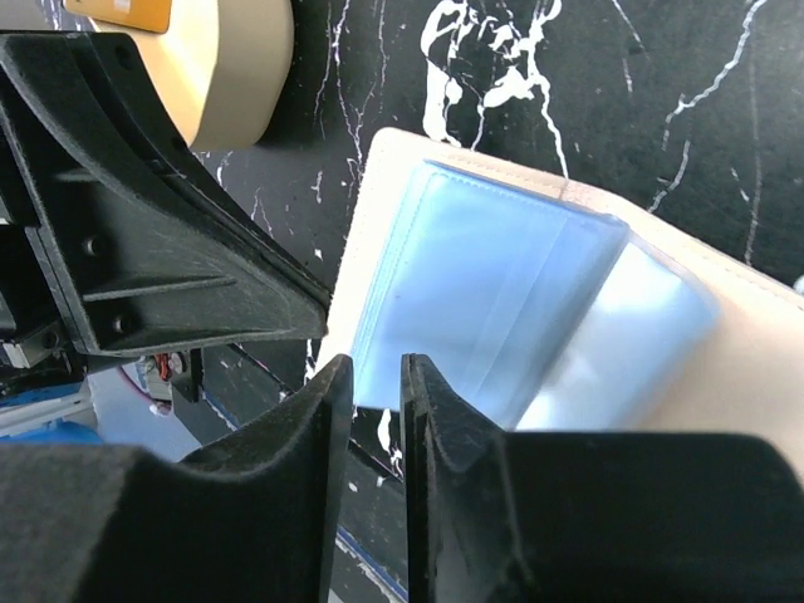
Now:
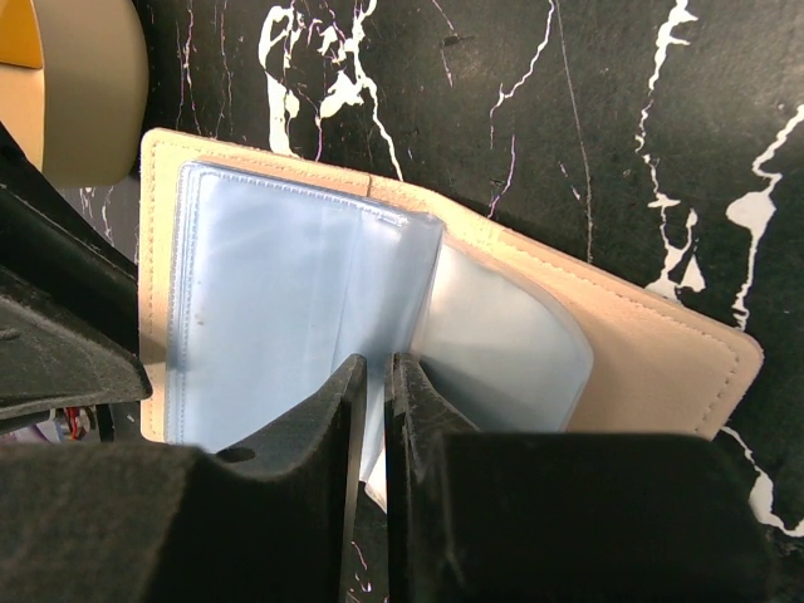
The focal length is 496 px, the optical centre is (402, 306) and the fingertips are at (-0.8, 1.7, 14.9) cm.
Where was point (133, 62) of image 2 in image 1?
[285, 39]
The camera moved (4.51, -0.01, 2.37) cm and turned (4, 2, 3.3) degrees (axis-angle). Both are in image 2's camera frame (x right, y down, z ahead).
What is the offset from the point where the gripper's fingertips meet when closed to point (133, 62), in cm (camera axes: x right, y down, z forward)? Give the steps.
Same point in image 1: (285, 39)
Lens distortion: small
With the camera's turn undone = (285, 39) rotated by (-4, -2, -3.3) degrees = (257, 87)
Parallax in x = 257 - 133 = 124 px
Pixels from centre = 257 - 402 = -145 px
Depth = (focal length * move right - pixels from centre * move ahead) / parallax = (496 * 4.51 - (-145) * 2.37) / 124 = (2236.96 - (-343.65)) / 124 = 2580.61 / 124 = 20.8 cm
Right of the camera ≈ -11.5 cm
Down from the camera ≈ -10.4 cm
Offset = (right, down, depth) - fingertips = (-11.5, -10.4, 20.8) - (-0.8, 1.7, 14.9) = (-10.7, -12.1, 5.9) cm
Between the fingers? no
